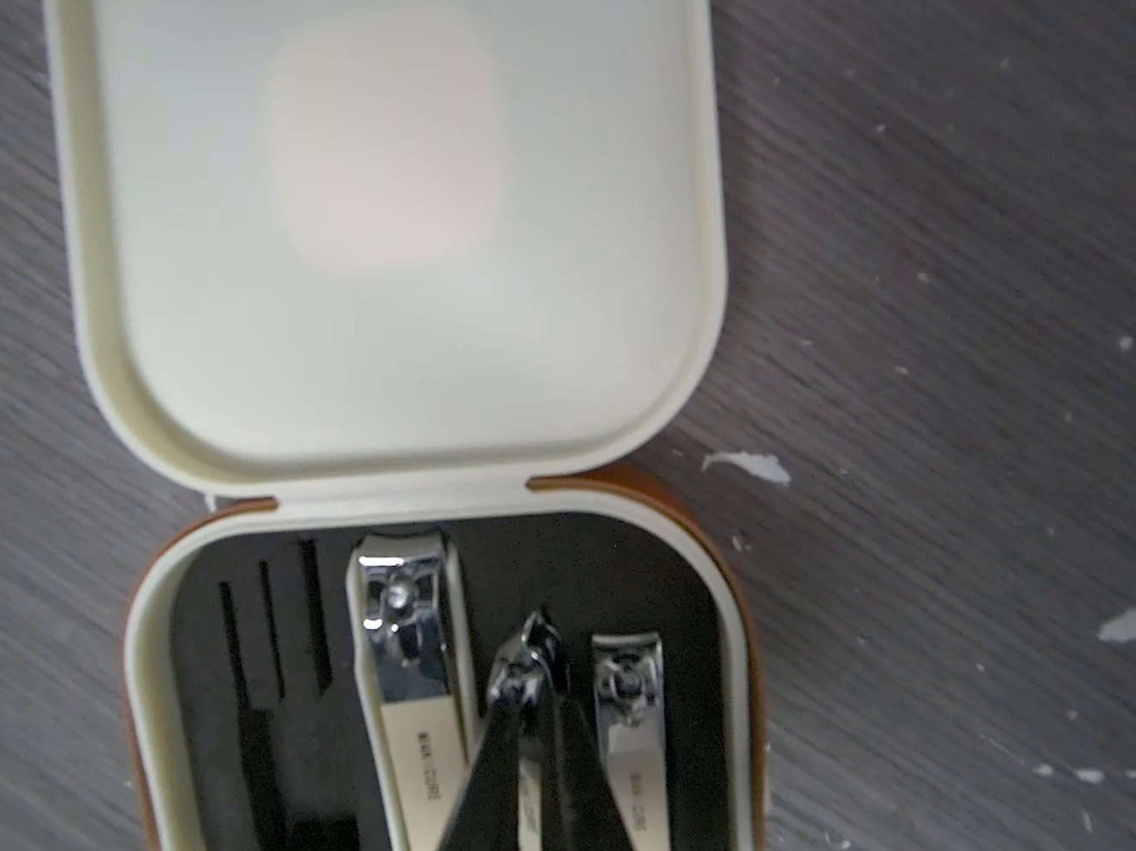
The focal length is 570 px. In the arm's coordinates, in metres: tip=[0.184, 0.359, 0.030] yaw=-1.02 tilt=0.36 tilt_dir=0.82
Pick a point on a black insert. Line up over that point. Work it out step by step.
Black insert: at (253, 719)
Spot straight below the gripper: (558, 718)
Error right in the image ≈ -0.055 m
Error up in the image ≈ -0.005 m
Image right, in the arm's axes = (cos(yaw), sin(yaw)) = (cos(-1.02), sin(-1.02)) = (0.523, -0.852)
Image up, in the arm's axes = (-sin(yaw), cos(yaw)) = (0.852, 0.523)
Move = error right × image right + error up × image up = -0.055 × (0.523, -0.852) + (-0.005) × (0.852, 0.523) = (-0.033, 0.044) m
New position = tip + move = (0.184, 0.359) + (-0.033, 0.044) = (0.151, 0.403) m
Distance to move = √((-0.033)² + 0.044²) = 0.055 m
Already lined up (within 0.02 m)? 0.055 ≥ 0.02, so no
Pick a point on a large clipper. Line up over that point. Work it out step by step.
Large clipper: at (410, 655)
Spot straight below the gripper: (558, 718)
Error right in the image ≈ -0.024 m
Error up in the image ≈ 0.011 m
Image right, in the arm's axes = (cos(yaw), sin(yaw)) = (cos(-1.02), sin(-1.02)) = (0.523, -0.852)
Image up, in the arm's axes = (-sin(yaw), cos(yaw)) = (0.852, 0.523)
Move = error right × image right + error up × image up = -0.024 × (0.523, -0.852) + 0.011 × (0.852, 0.523) = (-0.003, 0.026) m
New position = tip + move = (0.184, 0.359) + (-0.003, 0.026) = (0.181, 0.385) m
Distance to move = √((-0.003)² + 0.026²) = 0.026 m
Already lined up (within 0.02 m)? 0.026 ≥ 0.02, so no
